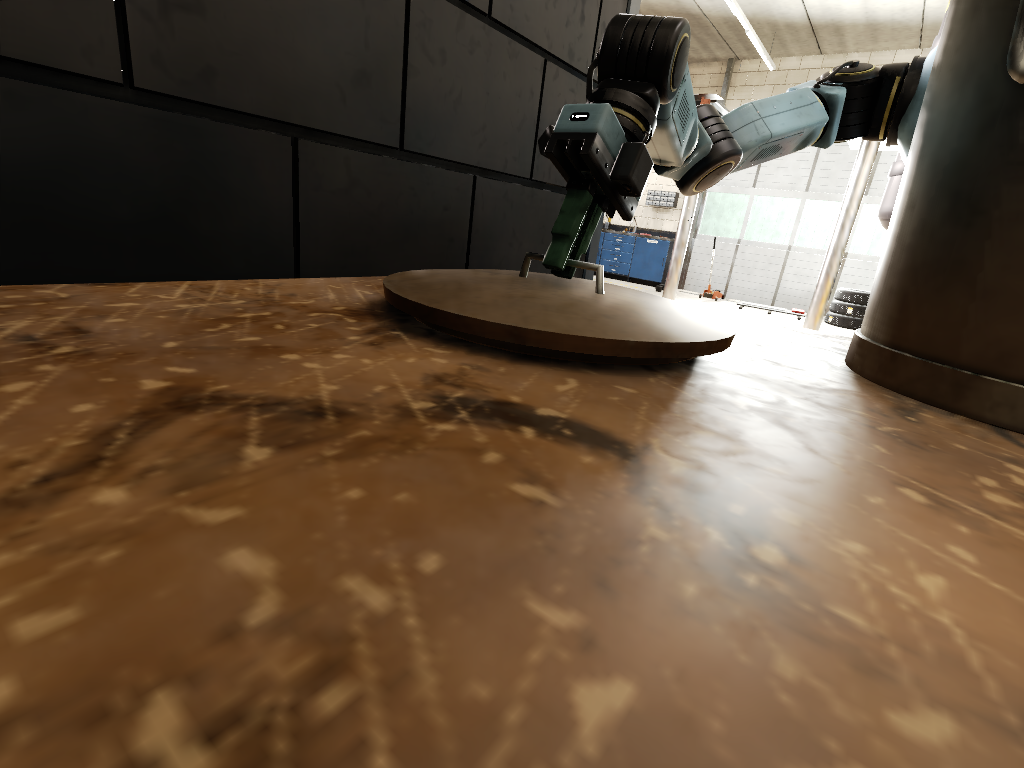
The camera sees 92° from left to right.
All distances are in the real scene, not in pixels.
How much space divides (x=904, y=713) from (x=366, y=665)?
0.118 meters

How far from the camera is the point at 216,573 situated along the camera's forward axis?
0.123 meters

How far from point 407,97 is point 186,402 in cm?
57.1

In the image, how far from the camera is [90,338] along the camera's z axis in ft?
0.900

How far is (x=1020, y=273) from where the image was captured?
311 millimetres

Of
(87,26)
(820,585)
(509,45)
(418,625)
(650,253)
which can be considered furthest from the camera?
(650,253)

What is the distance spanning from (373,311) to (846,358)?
0.433 m

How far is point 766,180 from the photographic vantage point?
8.211 meters

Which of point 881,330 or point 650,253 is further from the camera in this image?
point 650,253

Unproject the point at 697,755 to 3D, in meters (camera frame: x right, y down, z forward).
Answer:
(0.035, 0.071, 0.095)

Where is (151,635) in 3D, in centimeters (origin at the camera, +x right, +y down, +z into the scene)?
(-7.6, 5.3, 10.5)

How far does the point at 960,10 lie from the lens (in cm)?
35.3

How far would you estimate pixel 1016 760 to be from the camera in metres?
0.102

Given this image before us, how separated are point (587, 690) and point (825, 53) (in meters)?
10.054

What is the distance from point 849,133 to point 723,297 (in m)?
8.425

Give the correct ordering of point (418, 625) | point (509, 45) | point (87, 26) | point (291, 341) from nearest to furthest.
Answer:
point (418, 625), point (291, 341), point (87, 26), point (509, 45)

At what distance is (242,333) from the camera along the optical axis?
31.8cm

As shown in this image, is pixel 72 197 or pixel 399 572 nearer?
pixel 399 572

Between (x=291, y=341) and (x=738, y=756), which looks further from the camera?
(x=291, y=341)

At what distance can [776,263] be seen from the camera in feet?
27.182

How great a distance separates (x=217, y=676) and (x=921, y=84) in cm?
102.9

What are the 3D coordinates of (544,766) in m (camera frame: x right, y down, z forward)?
(0.006, 0.069, 0.089)

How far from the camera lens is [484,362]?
32.3 cm
